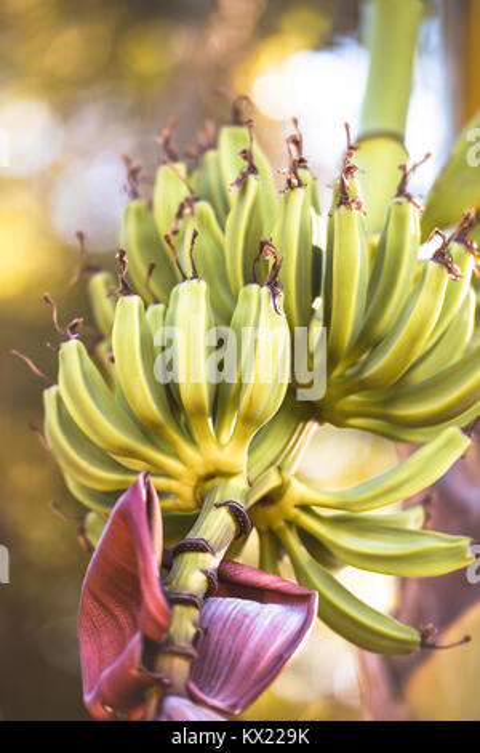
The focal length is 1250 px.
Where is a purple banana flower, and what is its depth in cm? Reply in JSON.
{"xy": [143, 622], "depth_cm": 75.5}
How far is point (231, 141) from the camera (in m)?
1.140
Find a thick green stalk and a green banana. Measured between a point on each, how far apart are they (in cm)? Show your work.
Thick green stalk: pixel (194, 582), depth ≈ 80.3 cm
Green banana: pixel (388, 479), depth ≈ 94.3 cm
Offset across the image ≈ 15.0 cm
Depth offset = 94.3 − 80.3 = 14.0 cm
Straight-line distance = √(offset across the image² + depth offset²) = √(15.0² + 14.0²) = 20.5 cm
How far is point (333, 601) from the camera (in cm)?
94.7
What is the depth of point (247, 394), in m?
0.864
